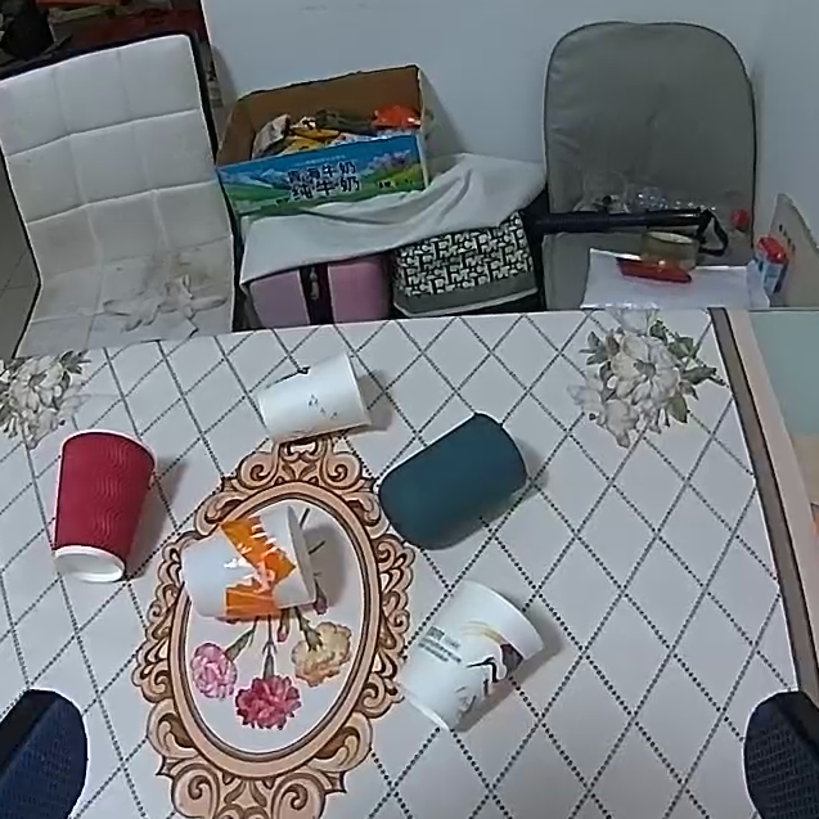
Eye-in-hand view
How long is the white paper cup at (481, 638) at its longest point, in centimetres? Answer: 9.7 centimetres
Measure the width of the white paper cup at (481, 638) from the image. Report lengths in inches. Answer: 2.5 inches
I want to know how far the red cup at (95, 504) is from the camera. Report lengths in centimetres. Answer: 57.3 centimetres
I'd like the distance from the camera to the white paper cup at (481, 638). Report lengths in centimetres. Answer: 52.7 centimetres
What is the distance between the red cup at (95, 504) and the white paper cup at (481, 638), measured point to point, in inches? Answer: 12.1 inches
